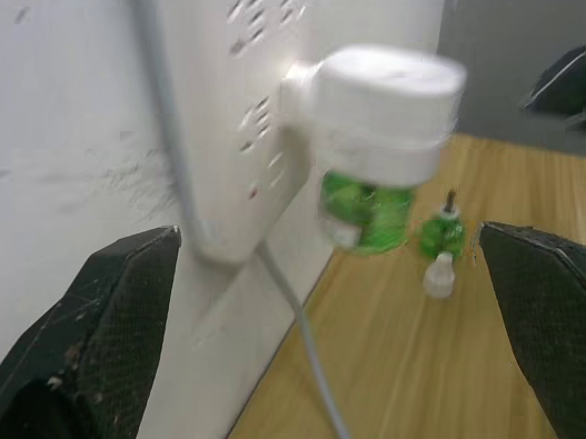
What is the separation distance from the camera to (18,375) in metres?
0.059

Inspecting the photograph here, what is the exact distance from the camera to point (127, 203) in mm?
151

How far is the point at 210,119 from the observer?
152 mm

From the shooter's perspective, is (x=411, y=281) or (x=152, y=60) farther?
(x=411, y=281)

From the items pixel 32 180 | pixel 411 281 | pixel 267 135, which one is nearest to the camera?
pixel 32 180

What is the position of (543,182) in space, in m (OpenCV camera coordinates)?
(0.326, -0.048, 0.562)

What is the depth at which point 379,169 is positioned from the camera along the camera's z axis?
6.24 inches

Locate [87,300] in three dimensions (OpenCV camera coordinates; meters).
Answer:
(-0.032, 0.012, 0.068)

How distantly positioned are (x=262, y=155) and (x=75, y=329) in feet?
0.412

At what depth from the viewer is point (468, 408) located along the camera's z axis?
332mm

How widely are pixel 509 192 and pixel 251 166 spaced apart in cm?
47.1

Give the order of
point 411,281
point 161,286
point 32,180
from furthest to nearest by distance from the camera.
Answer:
point 411,281 → point 32,180 → point 161,286

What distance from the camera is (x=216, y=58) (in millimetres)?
143

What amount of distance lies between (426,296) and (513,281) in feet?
1.119

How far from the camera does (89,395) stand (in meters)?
0.062

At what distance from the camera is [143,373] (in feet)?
0.259

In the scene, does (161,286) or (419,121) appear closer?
(161,286)

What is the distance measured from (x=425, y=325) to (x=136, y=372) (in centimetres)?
35.3

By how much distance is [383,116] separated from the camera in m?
0.147

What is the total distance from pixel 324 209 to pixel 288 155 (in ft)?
0.106

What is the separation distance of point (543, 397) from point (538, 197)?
0.531 meters

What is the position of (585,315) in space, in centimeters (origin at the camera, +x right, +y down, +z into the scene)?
(4.5, 1.5, 6.7)
